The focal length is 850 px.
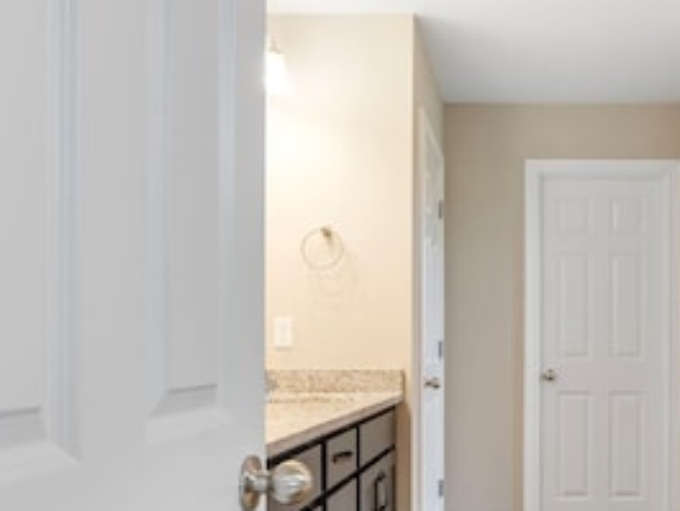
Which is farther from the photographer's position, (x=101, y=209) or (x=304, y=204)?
(x=304, y=204)

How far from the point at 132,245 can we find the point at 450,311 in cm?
386

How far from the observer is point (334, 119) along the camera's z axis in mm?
3467

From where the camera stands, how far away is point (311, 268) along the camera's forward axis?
3.43m

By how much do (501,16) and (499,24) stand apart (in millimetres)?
81

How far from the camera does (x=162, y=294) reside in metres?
0.81

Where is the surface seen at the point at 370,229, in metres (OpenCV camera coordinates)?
(0.13, -0.10, 3.40)

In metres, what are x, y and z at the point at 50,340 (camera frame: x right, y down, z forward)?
(-0.19, 0.06, 0.63)

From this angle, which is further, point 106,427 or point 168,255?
point 168,255

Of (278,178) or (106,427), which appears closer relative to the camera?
(106,427)

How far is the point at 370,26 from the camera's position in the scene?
348 cm

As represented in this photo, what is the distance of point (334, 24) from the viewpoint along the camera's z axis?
11.5 feet

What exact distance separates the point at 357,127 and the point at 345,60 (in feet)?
0.88

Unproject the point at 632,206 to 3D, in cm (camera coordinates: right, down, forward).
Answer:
(159, -28, 448)

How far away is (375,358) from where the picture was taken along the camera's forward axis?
3.36m

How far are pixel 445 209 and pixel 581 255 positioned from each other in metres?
0.78

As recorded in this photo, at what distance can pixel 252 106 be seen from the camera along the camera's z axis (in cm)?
106

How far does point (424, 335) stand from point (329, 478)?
1.49m

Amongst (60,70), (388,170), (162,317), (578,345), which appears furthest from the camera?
(578,345)

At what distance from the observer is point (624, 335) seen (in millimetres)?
4416

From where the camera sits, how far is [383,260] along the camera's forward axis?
3368 mm

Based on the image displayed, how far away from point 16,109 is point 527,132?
4161 millimetres

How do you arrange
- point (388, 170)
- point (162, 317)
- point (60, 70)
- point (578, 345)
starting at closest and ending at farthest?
point (60, 70)
point (162, 317)
point (388, 170)
point (578, 345)
